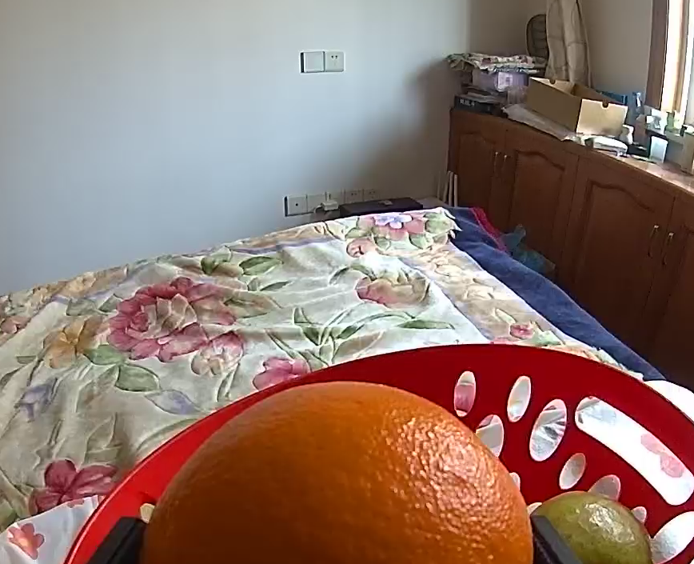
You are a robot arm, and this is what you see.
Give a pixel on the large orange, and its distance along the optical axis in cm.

x=337, y=561, 6 cm

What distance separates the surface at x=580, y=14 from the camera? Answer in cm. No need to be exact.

About 161 cm

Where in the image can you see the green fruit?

x=604, y=549

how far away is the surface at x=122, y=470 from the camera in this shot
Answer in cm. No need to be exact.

About 58 cm

